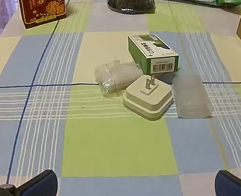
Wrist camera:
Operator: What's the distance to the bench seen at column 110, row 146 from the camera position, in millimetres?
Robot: 315 millimetres.
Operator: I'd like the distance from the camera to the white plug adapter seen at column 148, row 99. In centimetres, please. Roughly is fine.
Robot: 34 centimetres, roughly.
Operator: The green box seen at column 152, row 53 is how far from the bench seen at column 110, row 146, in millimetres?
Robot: About 164 millimetres.
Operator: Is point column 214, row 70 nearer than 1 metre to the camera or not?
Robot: yes
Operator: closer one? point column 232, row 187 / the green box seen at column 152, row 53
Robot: Point column 232, row 187 is the nearer one.
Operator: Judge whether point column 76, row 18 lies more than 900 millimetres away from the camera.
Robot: no
